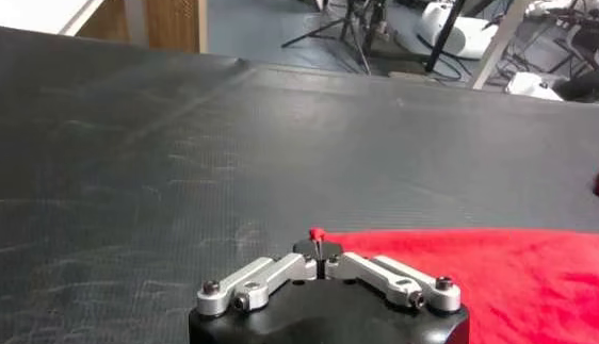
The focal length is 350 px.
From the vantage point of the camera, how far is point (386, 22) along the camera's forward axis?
2.69 metres

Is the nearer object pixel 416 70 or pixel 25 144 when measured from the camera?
pixel 25 144

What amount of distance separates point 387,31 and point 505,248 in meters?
2.71

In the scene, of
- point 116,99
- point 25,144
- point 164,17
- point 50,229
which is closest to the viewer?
point 50,229

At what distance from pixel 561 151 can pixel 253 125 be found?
32.9cm

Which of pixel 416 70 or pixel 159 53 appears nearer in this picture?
pixel 159 53

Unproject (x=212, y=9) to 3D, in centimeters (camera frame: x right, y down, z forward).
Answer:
(-61.5, -115.2, 245.0)

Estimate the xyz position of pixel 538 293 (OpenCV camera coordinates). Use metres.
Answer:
(0.159, 0.081, 0.231)

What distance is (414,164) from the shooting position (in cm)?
30.6

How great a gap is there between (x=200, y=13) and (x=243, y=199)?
25.18 inches

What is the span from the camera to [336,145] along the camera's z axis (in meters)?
0.30

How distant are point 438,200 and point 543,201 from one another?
0.348 ft

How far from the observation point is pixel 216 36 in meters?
2.16

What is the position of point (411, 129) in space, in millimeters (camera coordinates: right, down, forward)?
(111, -42, 343)

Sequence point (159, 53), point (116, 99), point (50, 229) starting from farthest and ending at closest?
point (159, 53) → point (116, 99) → point (50, 229)

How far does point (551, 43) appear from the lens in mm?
3211

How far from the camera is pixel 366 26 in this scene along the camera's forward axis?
2.10 metres

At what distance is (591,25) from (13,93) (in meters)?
1.72

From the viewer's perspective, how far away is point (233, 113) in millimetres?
307

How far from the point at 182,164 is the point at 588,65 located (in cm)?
232.4

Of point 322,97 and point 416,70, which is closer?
point 322,97

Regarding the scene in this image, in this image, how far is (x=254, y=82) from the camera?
1.138ft

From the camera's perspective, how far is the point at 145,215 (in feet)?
0.72
